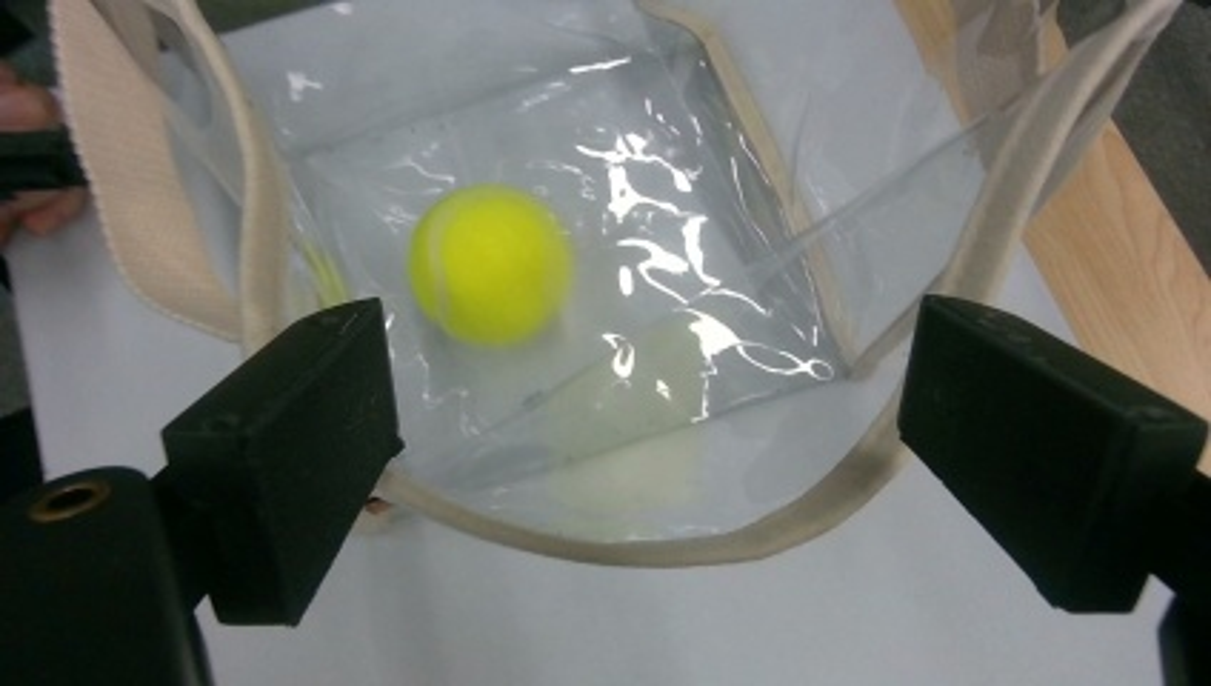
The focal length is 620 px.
How far should the jaws open to grab the tennis ball? (Unit: centimetres)
Answer:
About 7.6 cm across.
Tell me the distance from the camera to the bag. (Unit: centimetres)
Answer:
Estimated at 32.1 cm.
depth of the tennis ball
(Unit: centimetres)
Answer:
I'd say 27.4 cm.
